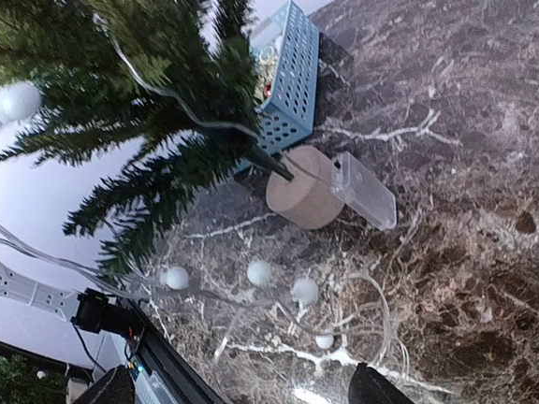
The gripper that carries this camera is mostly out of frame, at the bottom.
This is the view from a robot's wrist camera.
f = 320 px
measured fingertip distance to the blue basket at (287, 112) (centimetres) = 34
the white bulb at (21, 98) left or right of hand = left
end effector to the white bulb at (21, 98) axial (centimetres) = 4
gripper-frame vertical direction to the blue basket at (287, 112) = up
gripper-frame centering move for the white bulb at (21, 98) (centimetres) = left: 8; up: 9
